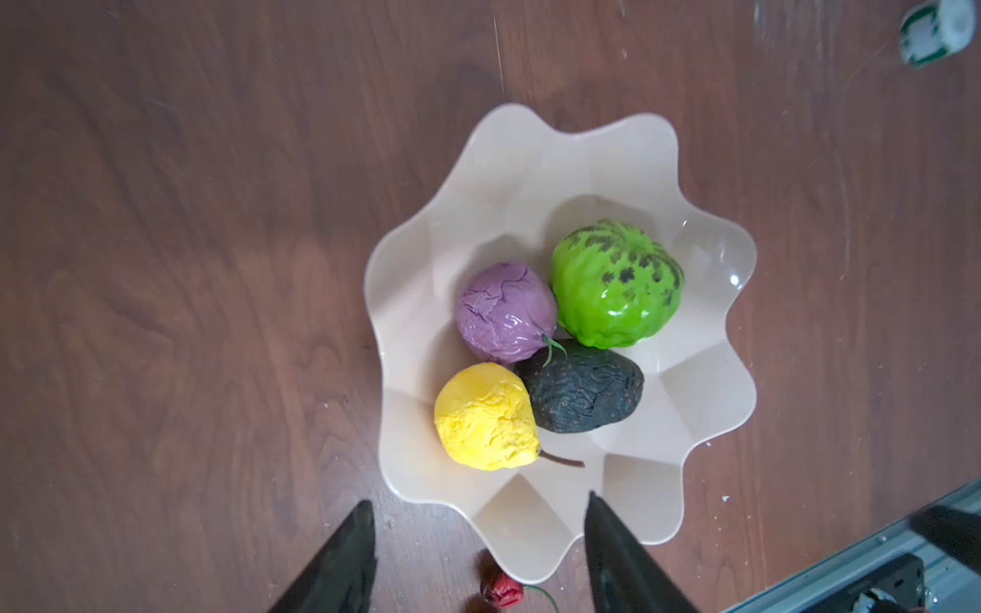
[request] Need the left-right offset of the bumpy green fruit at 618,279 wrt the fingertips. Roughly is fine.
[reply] 7 cm right.
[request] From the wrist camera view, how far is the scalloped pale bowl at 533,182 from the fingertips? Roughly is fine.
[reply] 19 cm.
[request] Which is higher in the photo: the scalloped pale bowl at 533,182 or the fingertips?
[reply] The scalloped pale bowl at 533,182.
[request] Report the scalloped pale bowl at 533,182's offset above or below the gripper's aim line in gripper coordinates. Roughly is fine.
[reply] 6 cm up.
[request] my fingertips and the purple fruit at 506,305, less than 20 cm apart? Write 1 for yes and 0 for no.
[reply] 1
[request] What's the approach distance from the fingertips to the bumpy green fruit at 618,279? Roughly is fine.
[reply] 11 cm.
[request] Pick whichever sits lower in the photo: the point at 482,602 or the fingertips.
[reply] The point at 482,602.
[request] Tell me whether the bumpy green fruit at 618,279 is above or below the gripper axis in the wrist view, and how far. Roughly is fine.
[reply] 2 cm up.
